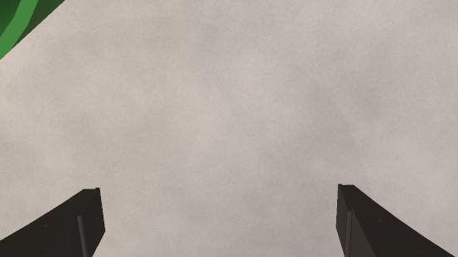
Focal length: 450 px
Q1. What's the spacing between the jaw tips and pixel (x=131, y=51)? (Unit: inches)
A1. 3.3

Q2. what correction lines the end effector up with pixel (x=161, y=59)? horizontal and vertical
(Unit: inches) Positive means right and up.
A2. [-1.1, +1.1]

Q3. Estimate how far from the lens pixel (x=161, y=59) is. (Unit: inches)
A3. 7.2

